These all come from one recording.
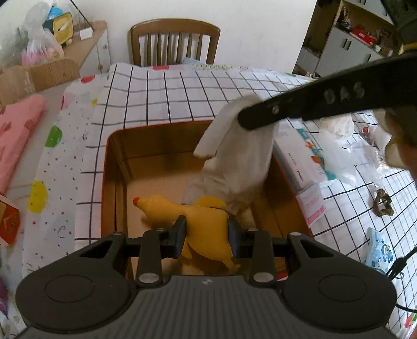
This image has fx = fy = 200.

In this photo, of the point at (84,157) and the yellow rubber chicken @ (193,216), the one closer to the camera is the yellow rubber chicken @ (193,216).
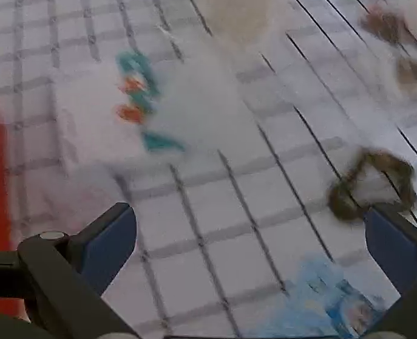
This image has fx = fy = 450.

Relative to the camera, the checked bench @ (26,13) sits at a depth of 18 inches.
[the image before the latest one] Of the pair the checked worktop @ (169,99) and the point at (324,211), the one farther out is the checked worktop @ (169,99).
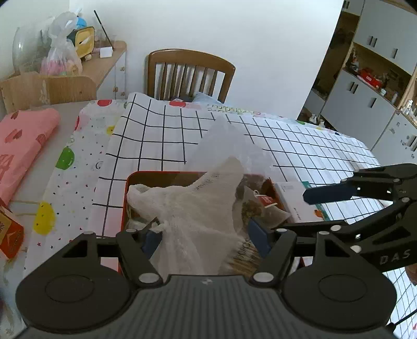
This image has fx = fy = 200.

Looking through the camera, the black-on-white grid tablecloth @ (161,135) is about 14 inches away.
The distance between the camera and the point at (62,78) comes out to 14 inches.
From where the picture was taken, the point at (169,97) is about 41 inches away.
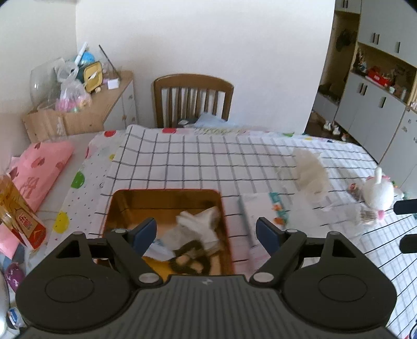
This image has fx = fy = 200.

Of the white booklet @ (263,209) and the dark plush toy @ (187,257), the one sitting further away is the white booklet.
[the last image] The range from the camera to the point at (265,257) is 11 inches.
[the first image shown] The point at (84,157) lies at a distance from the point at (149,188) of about 5 inches.
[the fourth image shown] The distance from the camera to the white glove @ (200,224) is 11 inches.
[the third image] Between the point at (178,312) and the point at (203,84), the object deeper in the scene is the point at (203,84).
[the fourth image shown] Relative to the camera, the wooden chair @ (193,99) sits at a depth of 44 inches.
